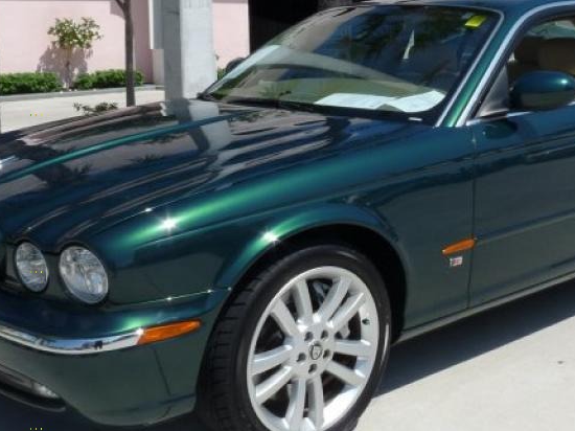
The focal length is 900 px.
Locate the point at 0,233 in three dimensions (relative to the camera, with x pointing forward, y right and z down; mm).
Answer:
(2996, -921, 55)

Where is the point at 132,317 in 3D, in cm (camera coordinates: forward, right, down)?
(278, -46, 30)

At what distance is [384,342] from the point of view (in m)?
3.35

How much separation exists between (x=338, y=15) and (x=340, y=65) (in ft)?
2.01

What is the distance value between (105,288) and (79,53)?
661 inches

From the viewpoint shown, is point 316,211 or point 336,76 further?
point 336,76

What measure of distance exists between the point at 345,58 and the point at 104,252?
71.5 inches

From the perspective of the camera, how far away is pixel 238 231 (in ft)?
9.47

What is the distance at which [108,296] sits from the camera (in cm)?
278

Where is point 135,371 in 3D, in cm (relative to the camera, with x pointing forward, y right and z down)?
(279, -45, 47)

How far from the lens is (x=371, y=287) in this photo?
10.7 feet

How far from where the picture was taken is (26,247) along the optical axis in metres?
2.93

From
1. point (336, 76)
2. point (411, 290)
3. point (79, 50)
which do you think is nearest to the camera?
point (411, 290)

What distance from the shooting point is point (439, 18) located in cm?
405

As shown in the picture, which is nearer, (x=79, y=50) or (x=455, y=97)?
(x=455, y=97)

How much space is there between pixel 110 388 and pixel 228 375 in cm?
37

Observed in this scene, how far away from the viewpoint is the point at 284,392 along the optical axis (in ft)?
10.5

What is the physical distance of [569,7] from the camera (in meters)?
4.16

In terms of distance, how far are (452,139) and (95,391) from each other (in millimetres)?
1606

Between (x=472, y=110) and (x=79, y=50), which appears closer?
(x=472, y=110)

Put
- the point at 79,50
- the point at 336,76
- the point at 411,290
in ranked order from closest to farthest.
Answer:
the point at 411,290 → the point at 336,76 → the point at 79,50

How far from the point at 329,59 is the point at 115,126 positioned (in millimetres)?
1026

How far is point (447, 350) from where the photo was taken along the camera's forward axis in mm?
4121
